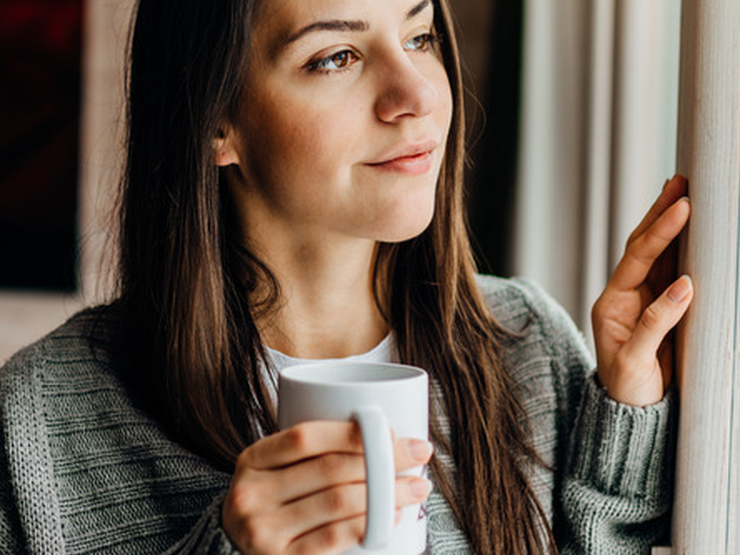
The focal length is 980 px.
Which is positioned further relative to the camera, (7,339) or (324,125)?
(7,339)

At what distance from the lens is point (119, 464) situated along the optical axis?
89 cm

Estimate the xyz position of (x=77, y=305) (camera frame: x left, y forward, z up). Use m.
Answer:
(0.88, 2.89, -0.09)

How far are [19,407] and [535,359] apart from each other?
0.50 m

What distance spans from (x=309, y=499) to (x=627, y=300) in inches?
13.3

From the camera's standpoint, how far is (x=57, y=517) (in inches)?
33.3

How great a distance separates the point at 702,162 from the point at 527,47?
4.21 ft

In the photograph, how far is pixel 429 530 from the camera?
88 centimetres

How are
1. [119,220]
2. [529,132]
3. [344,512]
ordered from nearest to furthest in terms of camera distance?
[344,512] < [119,220] < [529,132]

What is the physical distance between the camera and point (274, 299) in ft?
3.23

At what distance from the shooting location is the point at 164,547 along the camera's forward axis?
0.87 m

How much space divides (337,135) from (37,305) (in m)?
2.33

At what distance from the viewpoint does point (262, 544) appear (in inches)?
26.8

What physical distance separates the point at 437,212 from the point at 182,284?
0.28 meters

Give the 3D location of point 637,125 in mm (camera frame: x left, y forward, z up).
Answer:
(-447, 1724, 255)

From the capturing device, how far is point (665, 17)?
1602 millimetres

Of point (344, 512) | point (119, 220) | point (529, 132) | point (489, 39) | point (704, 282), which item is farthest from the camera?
point (489, 39)

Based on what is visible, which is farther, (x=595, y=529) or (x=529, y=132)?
(x=529, y=132)

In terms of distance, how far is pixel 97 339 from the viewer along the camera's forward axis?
96 cm

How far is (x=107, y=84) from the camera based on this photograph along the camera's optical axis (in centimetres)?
291

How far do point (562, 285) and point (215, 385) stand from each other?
126 cm

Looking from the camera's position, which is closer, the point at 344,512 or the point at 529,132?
the point at 344,512

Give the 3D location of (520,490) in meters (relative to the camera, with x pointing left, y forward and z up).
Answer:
(-0.14, 0.91, -0.20)
